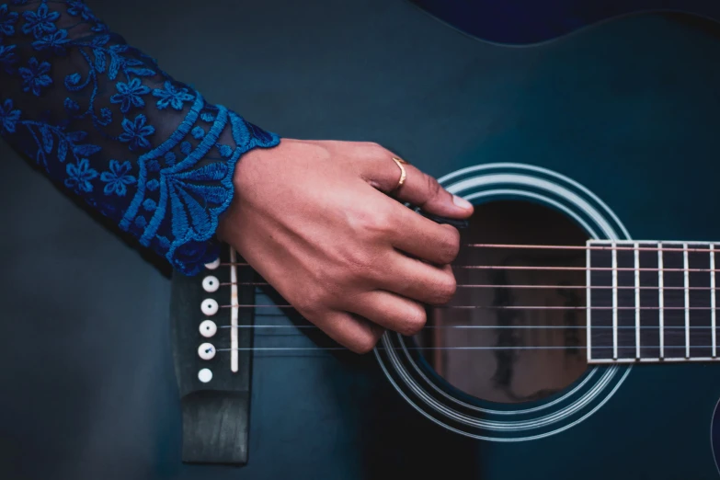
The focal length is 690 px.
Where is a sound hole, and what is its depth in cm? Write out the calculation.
Location: (502, 314)
Opposite edges: (489, 400), (537, 205)
Apparent span = √((537 - 489)² + (400 - 205)²) = 201 px
Real span ≈ 10.2 cm
Depth = focal length · real span / apparent span = 690 · 10.2 / 201 = 35.0 cm
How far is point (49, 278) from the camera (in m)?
0.295
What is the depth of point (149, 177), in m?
0.270
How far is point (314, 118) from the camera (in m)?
0.308
